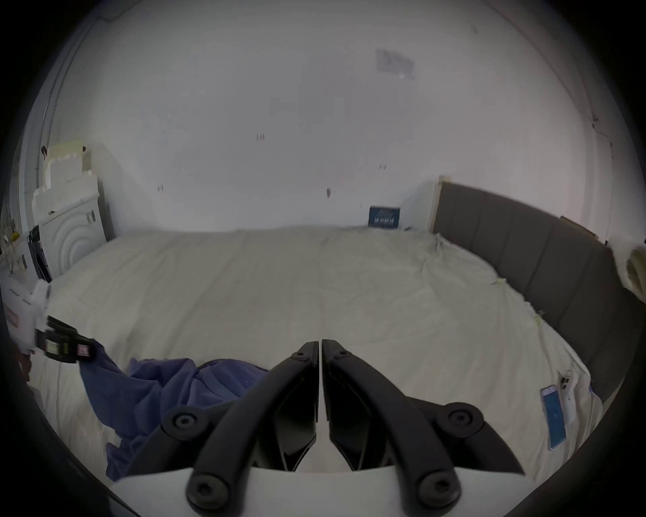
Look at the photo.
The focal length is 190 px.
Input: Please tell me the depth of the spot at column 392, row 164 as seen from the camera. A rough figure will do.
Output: 873 millimetres
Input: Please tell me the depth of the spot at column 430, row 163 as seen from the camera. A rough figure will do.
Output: 868 millimetres
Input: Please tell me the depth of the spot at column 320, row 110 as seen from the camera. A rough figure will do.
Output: 736 millimetres
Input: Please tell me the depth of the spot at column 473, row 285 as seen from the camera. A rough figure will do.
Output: 464 millimetres
